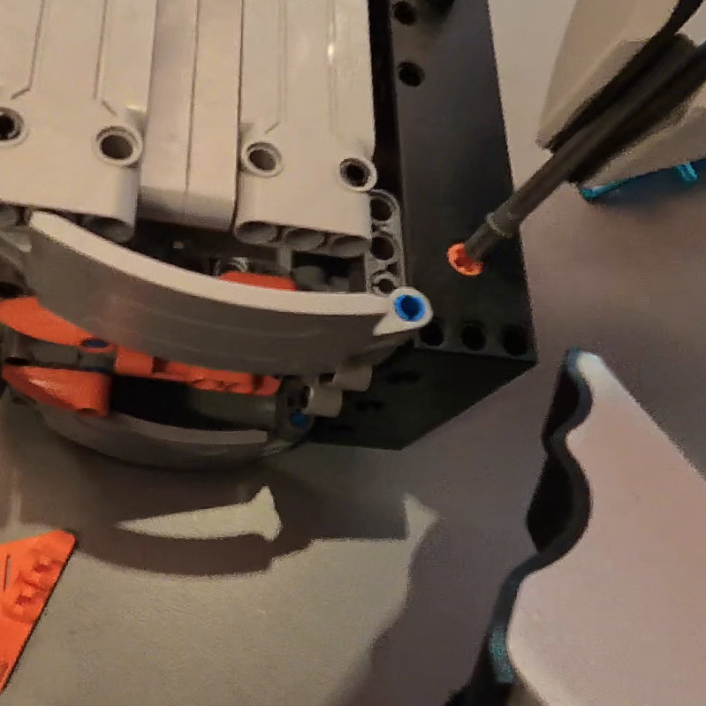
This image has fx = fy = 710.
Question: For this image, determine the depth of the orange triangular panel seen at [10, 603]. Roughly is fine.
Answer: Around 6 inches.

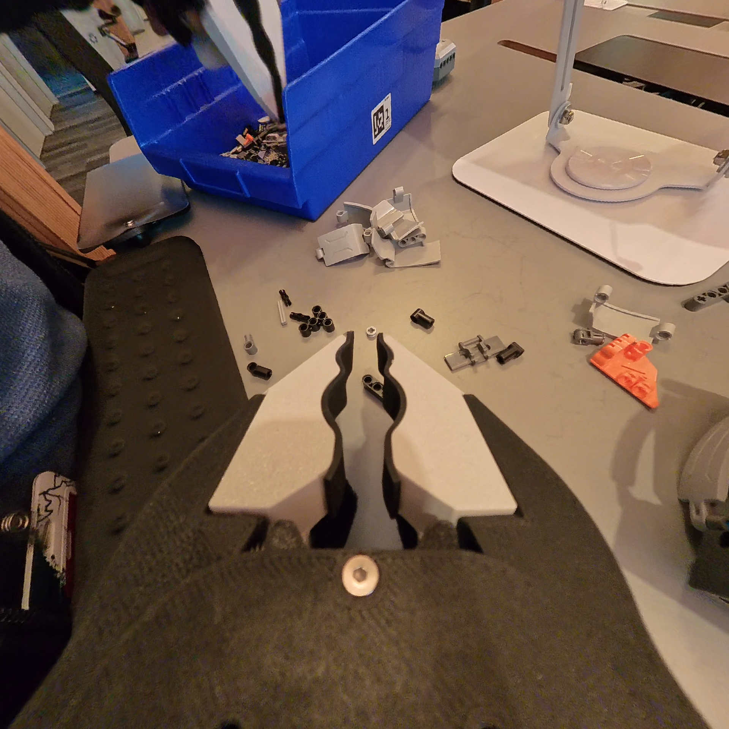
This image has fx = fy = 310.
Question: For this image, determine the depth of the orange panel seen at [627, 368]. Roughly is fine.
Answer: Around 7 inches.

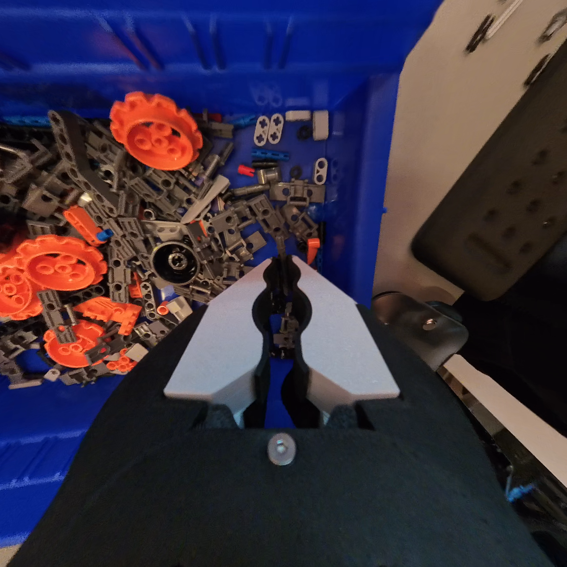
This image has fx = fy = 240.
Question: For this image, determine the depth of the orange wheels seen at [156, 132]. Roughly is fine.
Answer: Around 5 inches.

